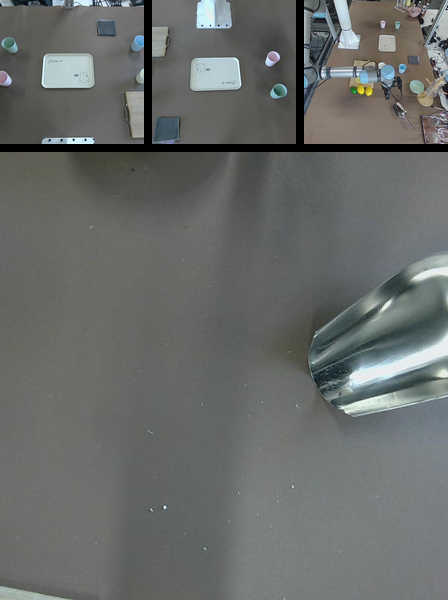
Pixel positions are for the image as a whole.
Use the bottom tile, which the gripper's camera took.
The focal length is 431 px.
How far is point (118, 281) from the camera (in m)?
0.352
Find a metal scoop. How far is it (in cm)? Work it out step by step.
Position in the image: (417, 335)
Opposite edges: (412, 265), (445, 397)
Size in the image = sqrt((445 - 412)^2 + (397 - 265)^2) = 136 px
Actual size ≈ 9.8 cm
Depth = focal length * actual size / size in the image = 431 * 9.8 / 136 = 31.1 cm
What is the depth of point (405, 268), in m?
0.339
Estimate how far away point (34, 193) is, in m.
0.359
